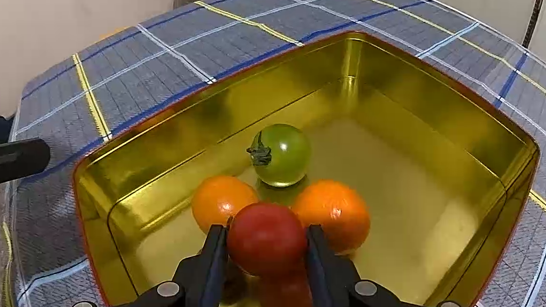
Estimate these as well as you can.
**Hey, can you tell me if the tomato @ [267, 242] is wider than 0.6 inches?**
Yes

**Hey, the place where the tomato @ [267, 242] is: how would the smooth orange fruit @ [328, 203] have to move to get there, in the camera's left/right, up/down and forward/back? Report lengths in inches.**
1 inch left / 0 inches down / 1 inch back

